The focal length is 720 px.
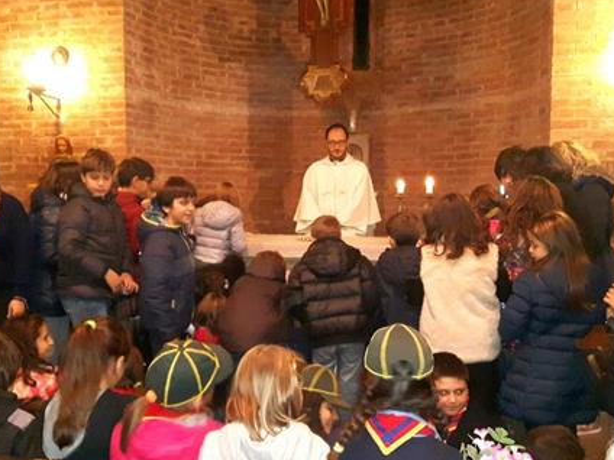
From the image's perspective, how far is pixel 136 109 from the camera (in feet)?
26.9

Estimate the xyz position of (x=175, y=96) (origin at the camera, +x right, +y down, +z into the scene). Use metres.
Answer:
(-1.66, -1.69, 9.03)

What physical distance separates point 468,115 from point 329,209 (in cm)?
316

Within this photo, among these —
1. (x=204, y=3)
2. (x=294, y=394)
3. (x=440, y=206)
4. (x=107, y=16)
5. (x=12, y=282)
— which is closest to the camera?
(x=294, y=394)

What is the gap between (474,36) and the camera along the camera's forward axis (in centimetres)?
949

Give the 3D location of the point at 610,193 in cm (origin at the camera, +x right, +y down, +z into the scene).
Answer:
(184, -23, 446)

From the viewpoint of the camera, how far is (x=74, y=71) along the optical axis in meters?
8.03

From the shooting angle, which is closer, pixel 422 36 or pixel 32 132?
pixel 32 132

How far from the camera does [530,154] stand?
14.8 ft

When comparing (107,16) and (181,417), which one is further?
(107,16)

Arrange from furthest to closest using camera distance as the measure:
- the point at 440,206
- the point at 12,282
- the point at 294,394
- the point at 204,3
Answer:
the point at 204,3 > the point at 12,282 > the point at 440,206 > the point at 294,394

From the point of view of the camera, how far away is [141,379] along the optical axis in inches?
144

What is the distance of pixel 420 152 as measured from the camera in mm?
10026

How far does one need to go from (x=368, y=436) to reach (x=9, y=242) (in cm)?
317

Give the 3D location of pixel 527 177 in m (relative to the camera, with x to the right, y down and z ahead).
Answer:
(1.22, -0.29, 4.04)

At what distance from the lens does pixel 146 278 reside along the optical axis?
443 cm

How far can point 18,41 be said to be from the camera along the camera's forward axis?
322 inches

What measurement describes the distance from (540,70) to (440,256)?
493 cm

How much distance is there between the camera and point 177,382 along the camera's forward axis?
259cm

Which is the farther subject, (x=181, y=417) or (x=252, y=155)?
(x=252, y=155)

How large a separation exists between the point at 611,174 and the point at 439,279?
2.00 m

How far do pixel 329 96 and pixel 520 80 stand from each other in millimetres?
2312

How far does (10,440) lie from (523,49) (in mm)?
7616
